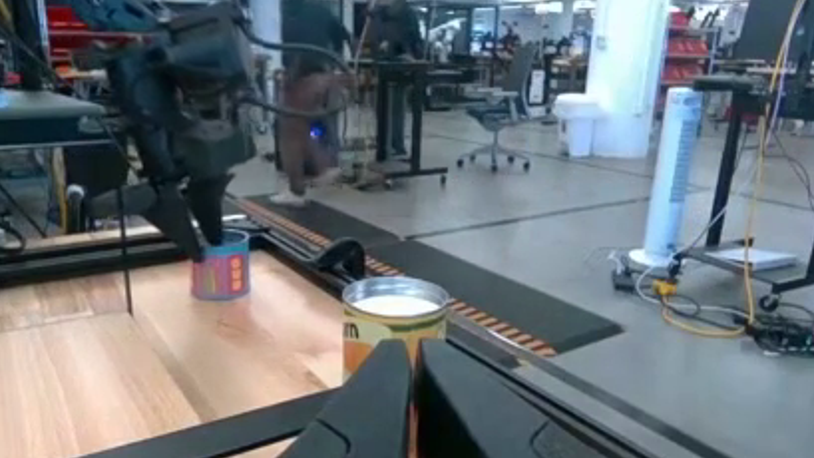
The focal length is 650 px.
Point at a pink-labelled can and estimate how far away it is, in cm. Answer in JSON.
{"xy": [219, 275], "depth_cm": 65.7}
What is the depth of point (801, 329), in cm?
269.8
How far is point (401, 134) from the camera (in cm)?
531.8
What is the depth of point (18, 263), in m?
0.718
